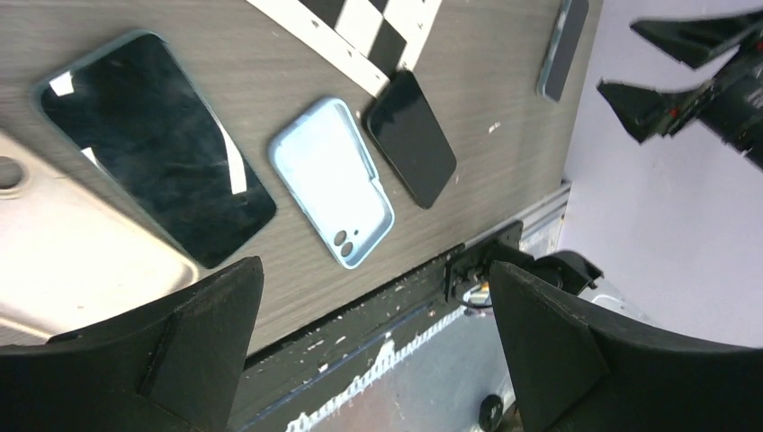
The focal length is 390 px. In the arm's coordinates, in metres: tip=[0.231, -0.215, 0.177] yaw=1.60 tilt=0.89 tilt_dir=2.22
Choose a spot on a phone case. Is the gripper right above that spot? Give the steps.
Phone case: at (321, 161)
Spot straight below the gripper: (205, 179)
Gap right in the image ≈ 0.095 m
Gap up in the image ≈ -0.006 m (as if seen from straight overhead; perspective puts the point's pixel above the landing spot)
Image right, in the arm's axes = (cos(yaw), sin(yaw)) = (cos(1.60), sin(1.60)) = (-0.029, 1.000)
Image up, in the arm's axes = (-sin(yaw), cos(yaw)) = (-1.000, -0.029)
Move = gap right * image right + gap up * image up = 0.095 * (-0.029, 1.000) + (-0.006) * (-1.000, -0.029) = (0.003, 0.095) m
New position = tip + move = (0.231, -0.215) + (0.003, 0.095) = (0.234, -0.120) m
Length of the move = sqrt(0.003^2 + 0.095^2) = 0.095 m
Lined up (within 0.02 m)? 0.095 >= 0.02, so no
